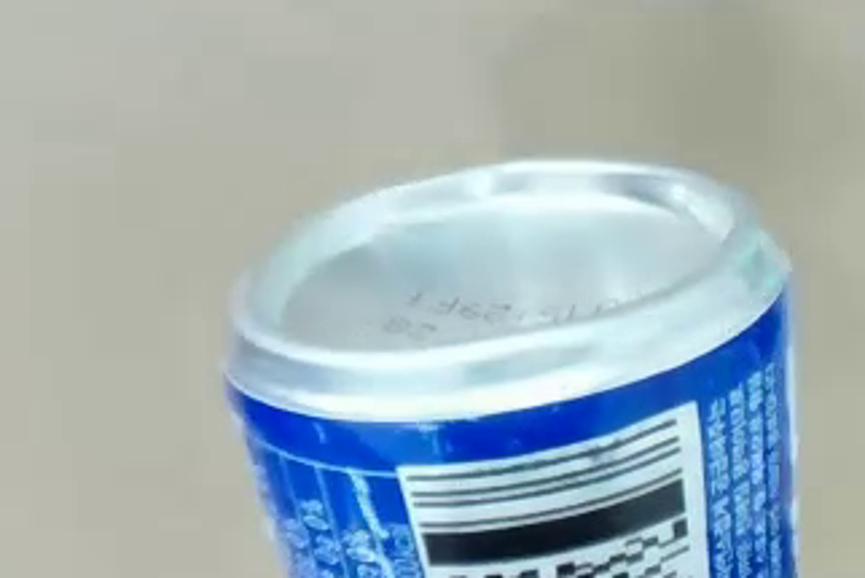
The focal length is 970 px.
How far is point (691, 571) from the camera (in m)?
0.09
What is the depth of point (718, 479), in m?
0.09
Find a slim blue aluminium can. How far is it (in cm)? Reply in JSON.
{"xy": [511, 380], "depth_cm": 7.9}
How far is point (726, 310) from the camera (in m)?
0.08
